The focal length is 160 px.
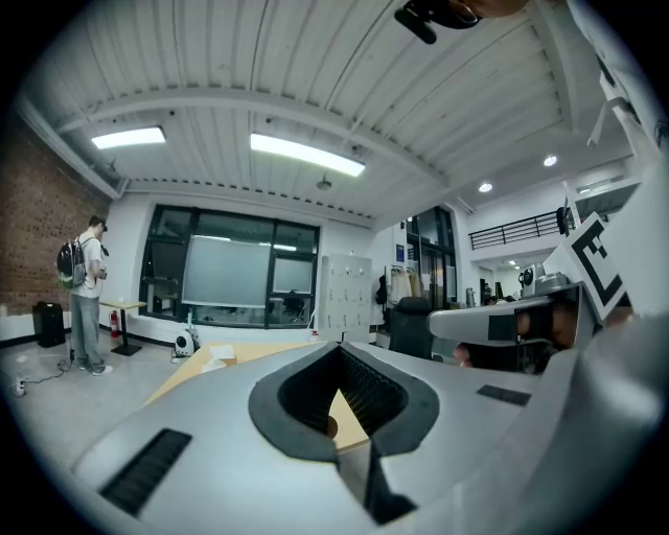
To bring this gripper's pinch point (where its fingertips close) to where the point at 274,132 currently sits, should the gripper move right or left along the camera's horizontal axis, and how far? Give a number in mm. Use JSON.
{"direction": "left", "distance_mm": 696}

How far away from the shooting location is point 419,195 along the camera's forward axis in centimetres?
236.6

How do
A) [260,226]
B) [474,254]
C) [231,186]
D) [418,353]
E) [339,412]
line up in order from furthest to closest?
[474,254] → [260,226] → [231,186] → [418,353] → [339,412]

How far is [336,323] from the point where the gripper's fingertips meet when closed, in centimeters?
255.6

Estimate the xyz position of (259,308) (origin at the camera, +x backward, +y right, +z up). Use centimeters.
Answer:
(-273.4, -145.0, -80.3)

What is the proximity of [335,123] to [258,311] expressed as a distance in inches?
119.50

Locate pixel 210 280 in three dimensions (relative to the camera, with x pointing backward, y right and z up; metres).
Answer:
(-2.383, -2.267, -0.260)

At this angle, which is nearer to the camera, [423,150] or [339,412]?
[339,412]

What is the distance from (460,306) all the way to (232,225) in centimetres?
750.5

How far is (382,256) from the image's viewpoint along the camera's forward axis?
3627mm

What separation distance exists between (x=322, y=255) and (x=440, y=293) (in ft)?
15.30

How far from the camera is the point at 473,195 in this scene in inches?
192.64

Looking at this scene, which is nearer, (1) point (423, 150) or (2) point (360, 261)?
(1) point (423, 150)

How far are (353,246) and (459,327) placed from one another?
10.845 feet

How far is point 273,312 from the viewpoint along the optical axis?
281.9cm

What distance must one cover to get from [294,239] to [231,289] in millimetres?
1557

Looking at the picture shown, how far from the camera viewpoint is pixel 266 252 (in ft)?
9.43

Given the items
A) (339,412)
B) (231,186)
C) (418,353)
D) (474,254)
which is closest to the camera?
(339,412)

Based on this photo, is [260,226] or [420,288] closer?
[260,226]

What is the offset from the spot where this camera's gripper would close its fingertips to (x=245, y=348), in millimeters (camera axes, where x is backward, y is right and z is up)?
(-838, -657, -530)

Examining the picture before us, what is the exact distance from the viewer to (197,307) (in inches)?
89.05

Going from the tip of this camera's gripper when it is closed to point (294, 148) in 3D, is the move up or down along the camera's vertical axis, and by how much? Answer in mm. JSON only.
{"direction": "up", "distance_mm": 1150}

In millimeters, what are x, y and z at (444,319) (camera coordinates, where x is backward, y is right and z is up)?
(-94, 75, -37)

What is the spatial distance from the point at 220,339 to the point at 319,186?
2849mm

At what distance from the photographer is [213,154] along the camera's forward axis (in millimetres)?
1512

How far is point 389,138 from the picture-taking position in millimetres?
1411

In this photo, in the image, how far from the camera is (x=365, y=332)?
2.71 m
